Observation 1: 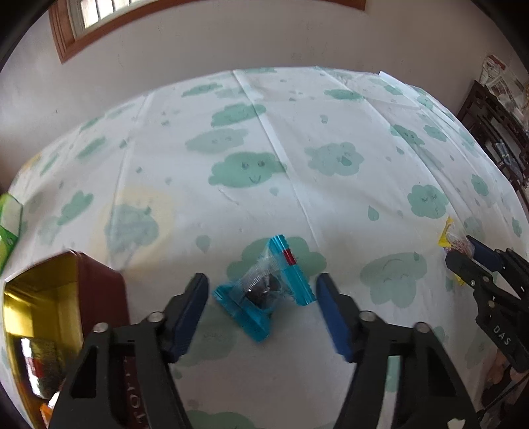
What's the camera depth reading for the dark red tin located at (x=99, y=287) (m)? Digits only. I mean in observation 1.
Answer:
0.094
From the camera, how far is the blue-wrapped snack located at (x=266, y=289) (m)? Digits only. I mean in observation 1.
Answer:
0.104
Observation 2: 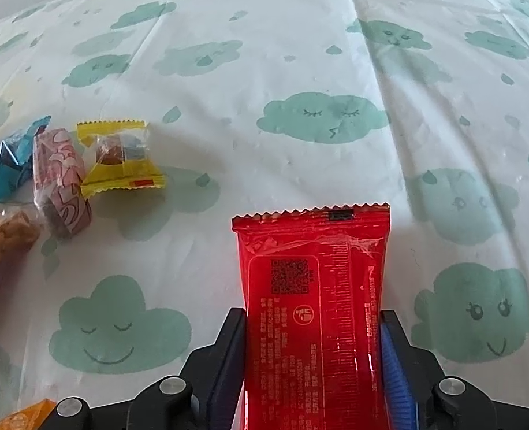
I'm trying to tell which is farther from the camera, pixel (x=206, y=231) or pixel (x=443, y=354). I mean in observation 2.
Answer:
pixel (x=206, y=231)
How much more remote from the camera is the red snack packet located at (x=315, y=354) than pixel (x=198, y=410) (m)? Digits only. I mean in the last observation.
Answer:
0.031
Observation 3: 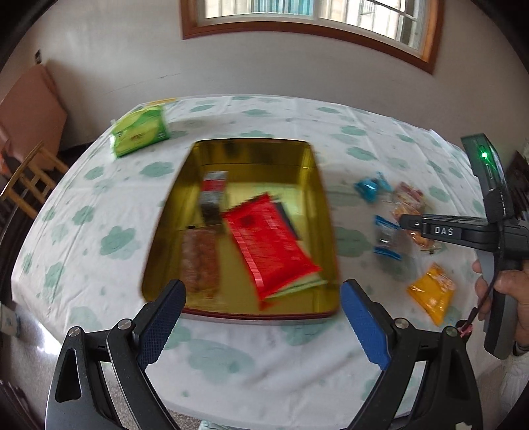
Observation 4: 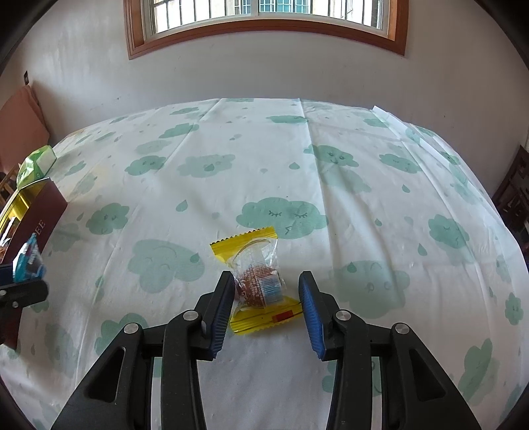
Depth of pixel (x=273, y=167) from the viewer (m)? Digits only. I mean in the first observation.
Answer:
0.178
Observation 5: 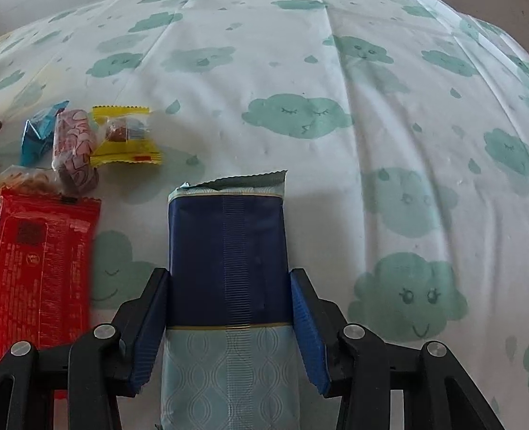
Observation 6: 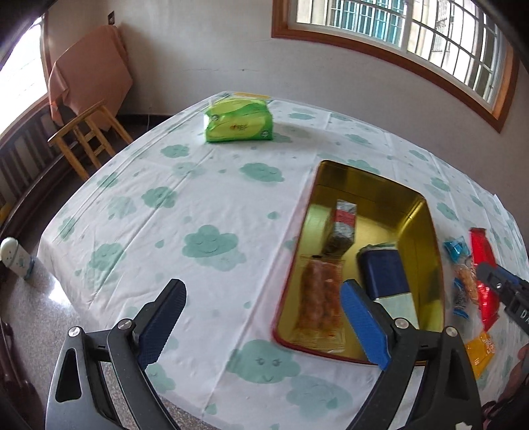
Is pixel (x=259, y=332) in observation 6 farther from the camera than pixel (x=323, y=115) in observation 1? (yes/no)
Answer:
No.
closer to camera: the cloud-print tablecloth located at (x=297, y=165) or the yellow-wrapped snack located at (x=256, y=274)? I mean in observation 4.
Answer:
yellow-wrapped snack
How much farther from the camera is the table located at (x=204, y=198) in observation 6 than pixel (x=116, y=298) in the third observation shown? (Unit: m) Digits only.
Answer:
0.094
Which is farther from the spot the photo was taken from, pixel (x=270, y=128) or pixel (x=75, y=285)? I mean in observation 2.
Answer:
pixel (x=270, y=128)
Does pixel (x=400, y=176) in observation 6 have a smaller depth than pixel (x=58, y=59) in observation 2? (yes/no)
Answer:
No.
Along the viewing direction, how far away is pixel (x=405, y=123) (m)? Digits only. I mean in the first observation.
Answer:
0.233
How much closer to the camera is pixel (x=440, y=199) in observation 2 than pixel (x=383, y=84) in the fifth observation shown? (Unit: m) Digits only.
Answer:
0.048
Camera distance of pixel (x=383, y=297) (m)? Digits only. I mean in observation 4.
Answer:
0.117
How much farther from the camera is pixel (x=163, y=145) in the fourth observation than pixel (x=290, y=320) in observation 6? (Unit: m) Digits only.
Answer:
0.080
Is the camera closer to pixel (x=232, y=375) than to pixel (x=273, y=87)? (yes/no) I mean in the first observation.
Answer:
Yes.
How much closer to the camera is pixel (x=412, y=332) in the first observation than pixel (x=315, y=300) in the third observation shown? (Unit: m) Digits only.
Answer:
0.138
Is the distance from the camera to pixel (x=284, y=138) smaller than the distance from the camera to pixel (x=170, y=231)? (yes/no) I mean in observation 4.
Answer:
No.
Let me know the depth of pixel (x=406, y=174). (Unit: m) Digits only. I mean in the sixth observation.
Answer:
0.346
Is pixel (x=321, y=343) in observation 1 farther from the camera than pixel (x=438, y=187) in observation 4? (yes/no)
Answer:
No.
